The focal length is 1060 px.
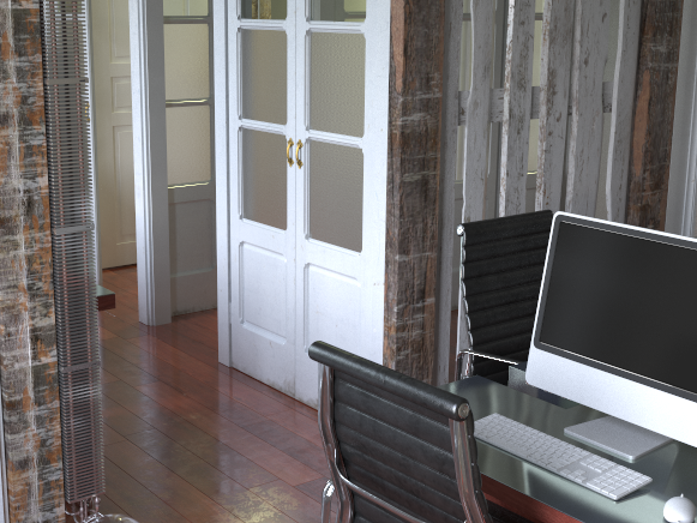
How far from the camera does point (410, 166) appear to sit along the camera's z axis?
3490 mm

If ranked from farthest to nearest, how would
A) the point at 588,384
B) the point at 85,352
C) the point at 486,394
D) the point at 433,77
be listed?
the point at 433,77 > the point at 85,352 > the point at 486,394 > the point at 588,384

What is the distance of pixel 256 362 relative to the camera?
4.85 metres

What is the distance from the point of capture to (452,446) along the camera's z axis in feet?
6.23

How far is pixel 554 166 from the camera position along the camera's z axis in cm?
400

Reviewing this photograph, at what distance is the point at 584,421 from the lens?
2524mm

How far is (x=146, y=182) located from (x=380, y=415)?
3630mm

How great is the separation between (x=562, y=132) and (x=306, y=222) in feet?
3.61

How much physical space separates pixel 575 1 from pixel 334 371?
2.29 metres

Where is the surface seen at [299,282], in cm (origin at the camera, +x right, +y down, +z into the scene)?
(-21, 9, 449)

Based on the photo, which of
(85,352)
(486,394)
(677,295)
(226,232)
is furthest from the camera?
(226,232)

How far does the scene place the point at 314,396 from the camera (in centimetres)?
451

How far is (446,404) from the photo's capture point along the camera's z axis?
6.09 feet

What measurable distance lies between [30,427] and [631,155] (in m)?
2.60

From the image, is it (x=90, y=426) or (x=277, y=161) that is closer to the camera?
(x=90, y=426)

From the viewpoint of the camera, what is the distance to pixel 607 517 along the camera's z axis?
206 cm

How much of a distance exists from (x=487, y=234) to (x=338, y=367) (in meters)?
1.38

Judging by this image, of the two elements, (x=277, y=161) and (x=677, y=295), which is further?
(x=277, y=161)

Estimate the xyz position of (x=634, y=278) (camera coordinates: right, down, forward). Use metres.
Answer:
(0.62, 0.04, 2.34)

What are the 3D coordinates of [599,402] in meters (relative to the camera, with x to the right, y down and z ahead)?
(0.56, 0.31, 2.40)

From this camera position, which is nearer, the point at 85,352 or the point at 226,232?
the point at 85,352

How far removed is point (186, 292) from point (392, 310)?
2475 mm

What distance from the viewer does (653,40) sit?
415 centimetres
